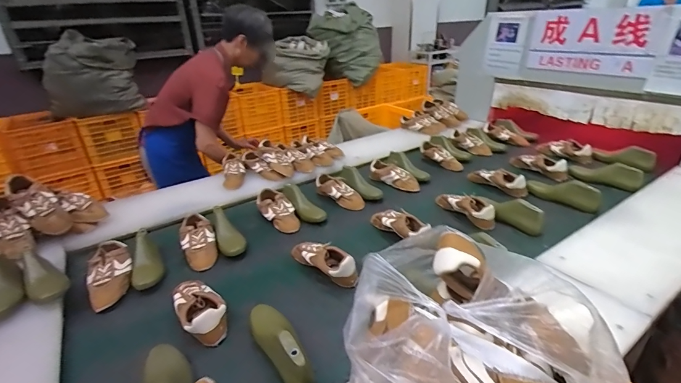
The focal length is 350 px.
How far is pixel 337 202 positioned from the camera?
1280mm

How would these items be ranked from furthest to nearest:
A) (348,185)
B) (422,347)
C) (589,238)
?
(348,185) > (589,238) > (422,347)

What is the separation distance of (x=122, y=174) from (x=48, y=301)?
1921 millimetres

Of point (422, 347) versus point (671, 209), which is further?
point (671, 209)

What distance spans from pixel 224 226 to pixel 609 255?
1036 mm

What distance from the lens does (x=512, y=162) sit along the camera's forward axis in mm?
1590

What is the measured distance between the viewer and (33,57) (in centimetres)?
203.3

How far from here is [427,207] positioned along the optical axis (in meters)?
1.229

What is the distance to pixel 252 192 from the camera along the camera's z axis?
1337 millimetres

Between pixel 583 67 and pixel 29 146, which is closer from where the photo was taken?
pixel 583 67

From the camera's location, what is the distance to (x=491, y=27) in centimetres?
182.4

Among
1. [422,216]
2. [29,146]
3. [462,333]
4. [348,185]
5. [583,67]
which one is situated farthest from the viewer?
[29,146]

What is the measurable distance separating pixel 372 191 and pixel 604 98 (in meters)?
1.121

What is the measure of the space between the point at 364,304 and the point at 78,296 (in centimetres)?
75.6

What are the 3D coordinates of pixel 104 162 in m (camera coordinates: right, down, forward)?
(-1.575, -0.192, 2.363)

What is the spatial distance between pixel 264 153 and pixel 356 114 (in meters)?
1.128

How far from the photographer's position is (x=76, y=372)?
754mm

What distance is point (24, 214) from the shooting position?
97.8 centimetres

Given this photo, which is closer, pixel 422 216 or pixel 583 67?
pixel 422 216

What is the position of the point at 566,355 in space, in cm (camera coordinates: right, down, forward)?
(26.7, 19.3, 41.8)

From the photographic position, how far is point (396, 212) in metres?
1.080

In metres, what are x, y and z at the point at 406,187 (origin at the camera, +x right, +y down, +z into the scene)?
(0.258, -0.016, 1.392)

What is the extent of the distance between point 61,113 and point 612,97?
2.977m
